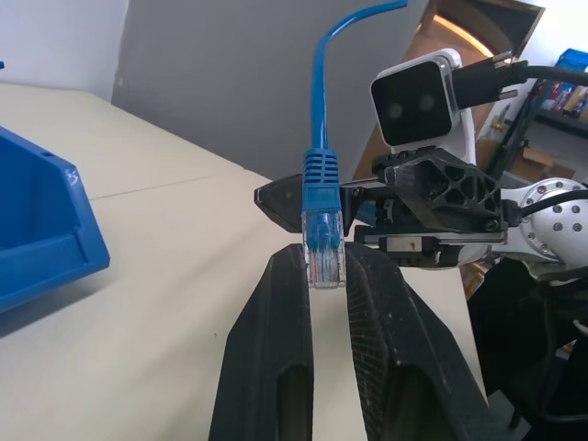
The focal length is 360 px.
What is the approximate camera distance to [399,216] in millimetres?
183

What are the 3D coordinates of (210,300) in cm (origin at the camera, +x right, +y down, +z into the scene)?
(-6.2, 5.9, 27.1)

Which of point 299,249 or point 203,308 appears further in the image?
point 203,308

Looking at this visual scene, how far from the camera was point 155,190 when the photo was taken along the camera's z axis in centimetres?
41.2

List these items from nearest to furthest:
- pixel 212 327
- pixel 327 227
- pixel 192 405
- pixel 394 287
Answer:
pixel 394 287
pixel 327 227
pixel 192 405
pixel 212 327

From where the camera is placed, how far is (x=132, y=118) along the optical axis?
2.242ft

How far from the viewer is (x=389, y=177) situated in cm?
12.2

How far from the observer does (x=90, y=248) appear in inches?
8.10

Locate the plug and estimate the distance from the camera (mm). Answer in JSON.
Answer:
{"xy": [322, 231], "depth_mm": 100}

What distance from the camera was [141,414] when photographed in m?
0.174

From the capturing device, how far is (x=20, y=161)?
0.201 m

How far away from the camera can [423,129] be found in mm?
196

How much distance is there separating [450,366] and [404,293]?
0.016 meters

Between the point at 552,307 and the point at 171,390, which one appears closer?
the point at 171,390

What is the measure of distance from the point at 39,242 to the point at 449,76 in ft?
0.744

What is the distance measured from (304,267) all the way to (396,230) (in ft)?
0.350

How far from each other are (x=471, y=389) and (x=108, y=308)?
0.731 ft

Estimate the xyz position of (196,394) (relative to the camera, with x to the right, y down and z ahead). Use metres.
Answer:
(-0.053, 0.094, 0.196)
